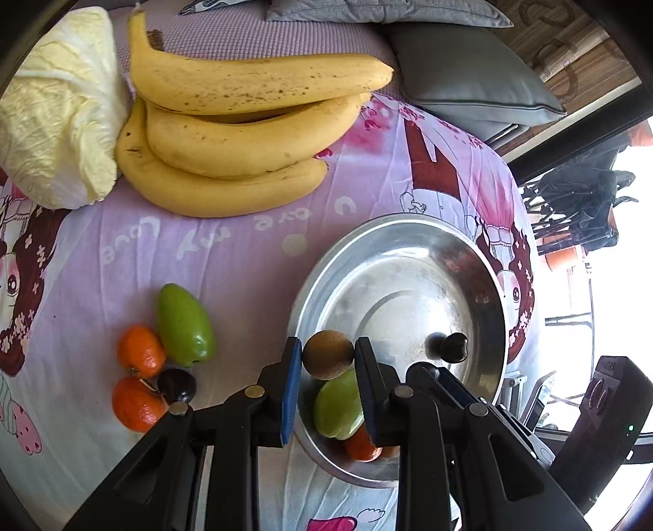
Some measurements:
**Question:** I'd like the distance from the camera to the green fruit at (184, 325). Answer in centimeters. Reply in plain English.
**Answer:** As far as I can tell, the green fruit at (184, 325) is 13.4cm from the camera.

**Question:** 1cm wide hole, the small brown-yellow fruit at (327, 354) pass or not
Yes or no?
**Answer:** no

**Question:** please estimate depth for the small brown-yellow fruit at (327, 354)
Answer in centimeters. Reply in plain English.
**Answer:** The small brown-yellow fruit at (327, 354) is at a depth of 12.0cm.

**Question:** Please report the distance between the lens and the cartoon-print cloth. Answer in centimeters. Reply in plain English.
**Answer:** The distance from the camera to the cartoon-print cloth comes out to 13.7cm.

